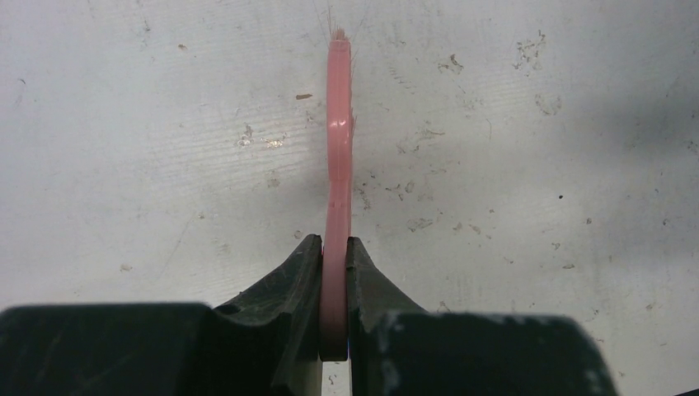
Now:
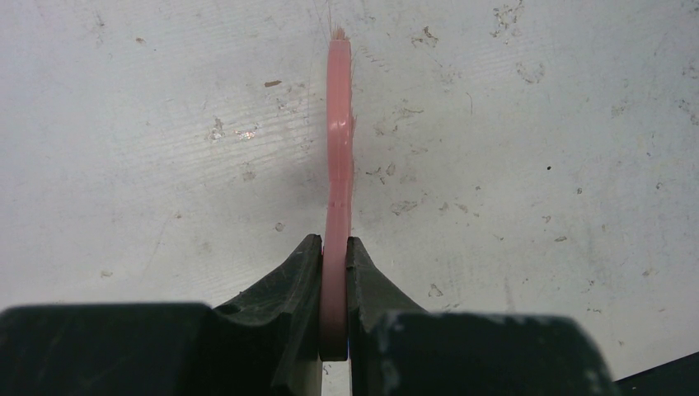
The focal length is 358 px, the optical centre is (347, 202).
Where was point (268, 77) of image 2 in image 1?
[300, 90]
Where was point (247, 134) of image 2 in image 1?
[275, 143]
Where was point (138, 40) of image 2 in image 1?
[180, 46]
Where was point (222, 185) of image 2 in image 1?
[247, 189]
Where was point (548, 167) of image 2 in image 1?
[560, 196]
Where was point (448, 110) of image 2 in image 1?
[467, 135]
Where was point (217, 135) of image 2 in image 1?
[246, 142]
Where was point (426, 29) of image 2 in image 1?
[452, 56]
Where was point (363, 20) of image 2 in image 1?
[393, 43]
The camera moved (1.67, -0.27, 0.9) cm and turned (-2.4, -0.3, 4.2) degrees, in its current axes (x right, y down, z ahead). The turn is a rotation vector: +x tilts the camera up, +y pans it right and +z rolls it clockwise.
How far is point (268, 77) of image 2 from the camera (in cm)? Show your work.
Same point in image 1: (300, 90)
Lens distortion: small
Without the rotation = (300, 90) rotated by (2.4, 0.3, -4.2) degrees = (293, 77)
Disparity in x = 293 − 268 = 25 px
Pixels from centre = 293 − 347 = -54 px
Depth = (focal length × move right − pixels from centre × move ahead) / disparity = (358 × 1.67 − (-54) × 0.9) / 25 = (597.86 − (-48.6)) / 25 = 646.46 / 25 = 25.9 cm
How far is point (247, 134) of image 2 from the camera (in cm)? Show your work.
Same point in image 1: (275, 143)
Lens distortion: small
Without the rotation = (275, 143) rotated by (2.4, 0.3, -4.2) degrees = (272, 133)
Disparity in x = 272 − 247 = 25 px
Pixels from centre = 272 − 347 = -75 px
Depth = (focal length × move right − pixels from centre × move ahead) / disparity = (358 × 1.67 − (-75) × 0.9) / 25 = (597.86 − (-67.5)) / 25 = 665.36 / 25 = 26.6 cm
